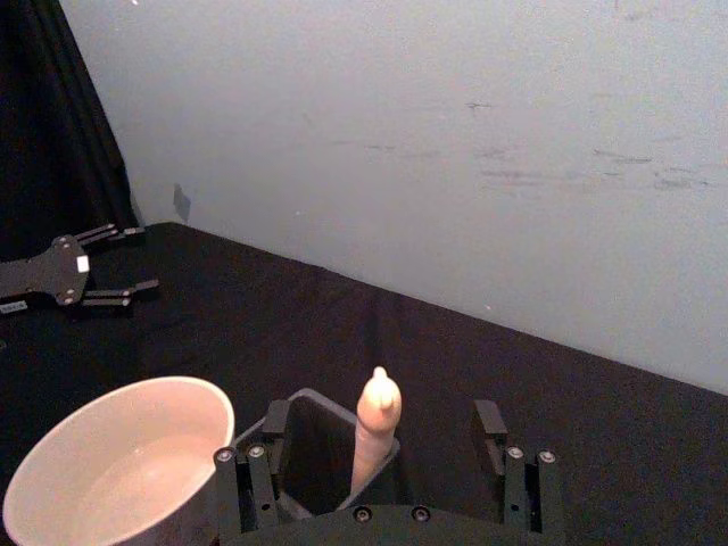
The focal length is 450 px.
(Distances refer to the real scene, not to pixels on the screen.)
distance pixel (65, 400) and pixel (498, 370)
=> 41.9 cm.
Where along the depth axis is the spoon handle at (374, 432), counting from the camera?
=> 17.2 cm.
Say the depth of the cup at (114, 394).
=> 32.6 cm.
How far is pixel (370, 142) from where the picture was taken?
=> 49.1 cm.
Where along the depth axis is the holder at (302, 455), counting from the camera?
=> 23.8 cm.
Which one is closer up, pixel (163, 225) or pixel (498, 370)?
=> Pixel (498, 370).
